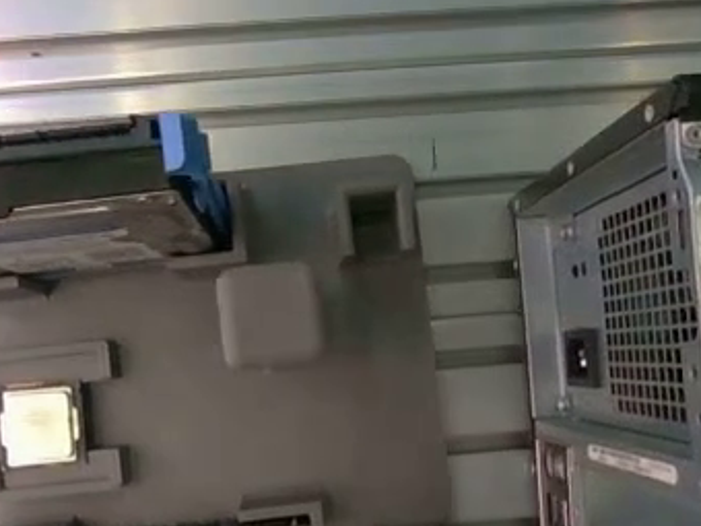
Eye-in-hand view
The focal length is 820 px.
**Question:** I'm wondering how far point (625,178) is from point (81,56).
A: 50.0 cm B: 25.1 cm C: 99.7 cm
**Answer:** B: 25.1 cm

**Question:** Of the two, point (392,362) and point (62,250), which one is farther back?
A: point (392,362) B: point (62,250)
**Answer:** A: point (392,362)

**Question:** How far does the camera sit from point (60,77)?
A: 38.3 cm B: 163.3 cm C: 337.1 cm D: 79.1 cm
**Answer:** A: 38.3 cm

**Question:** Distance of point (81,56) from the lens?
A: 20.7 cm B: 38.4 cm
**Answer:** B: 38.4 cm

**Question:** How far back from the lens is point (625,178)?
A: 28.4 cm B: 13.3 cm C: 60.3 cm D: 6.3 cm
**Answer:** A: 28.4 cm

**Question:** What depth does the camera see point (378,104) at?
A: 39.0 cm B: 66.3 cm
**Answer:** A: 39.0 cm

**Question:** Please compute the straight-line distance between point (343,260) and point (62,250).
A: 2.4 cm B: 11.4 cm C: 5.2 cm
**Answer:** B: 11.4 cm

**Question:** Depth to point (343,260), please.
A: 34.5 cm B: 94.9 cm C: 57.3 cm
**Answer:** A: 34.5 cm

